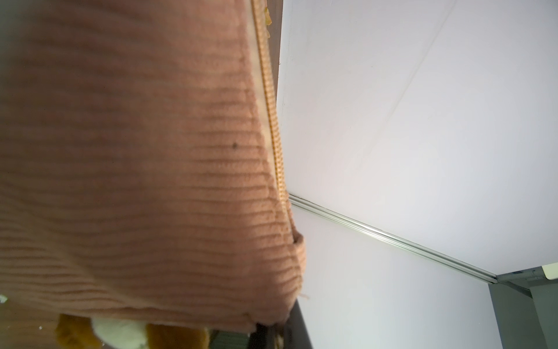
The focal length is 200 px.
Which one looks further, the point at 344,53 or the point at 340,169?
the point at 340,169

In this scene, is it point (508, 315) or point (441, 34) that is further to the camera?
point (508, 315)

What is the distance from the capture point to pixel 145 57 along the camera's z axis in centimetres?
4.6

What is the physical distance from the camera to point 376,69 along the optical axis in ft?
1.394

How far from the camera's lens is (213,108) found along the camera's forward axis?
5.3cm

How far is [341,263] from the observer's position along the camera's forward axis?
0.732 m

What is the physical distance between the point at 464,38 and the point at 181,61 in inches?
19.92

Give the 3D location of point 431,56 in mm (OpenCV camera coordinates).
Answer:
(294, -230, 376)

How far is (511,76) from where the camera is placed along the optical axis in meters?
0.353

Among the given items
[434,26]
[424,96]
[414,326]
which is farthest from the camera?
[414,326]

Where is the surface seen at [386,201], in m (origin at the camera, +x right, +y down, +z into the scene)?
(0.367, 0.056, 0.666)

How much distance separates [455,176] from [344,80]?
0.377 metres

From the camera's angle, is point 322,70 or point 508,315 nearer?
point 322,70

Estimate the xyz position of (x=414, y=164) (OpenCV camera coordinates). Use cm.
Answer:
(37.4, -4.9, 53.6)

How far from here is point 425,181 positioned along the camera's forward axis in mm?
558

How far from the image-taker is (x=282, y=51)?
475 millimetres

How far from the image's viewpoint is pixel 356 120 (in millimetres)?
517

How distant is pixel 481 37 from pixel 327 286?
2.271 feet

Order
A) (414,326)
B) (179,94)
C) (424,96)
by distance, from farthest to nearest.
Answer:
(414,326) → (424,96) → (179,94)

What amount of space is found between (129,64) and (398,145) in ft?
1.944

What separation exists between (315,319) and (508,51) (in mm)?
737

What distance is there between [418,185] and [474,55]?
1.050 feet

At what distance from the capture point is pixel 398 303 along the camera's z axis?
0.669 meters
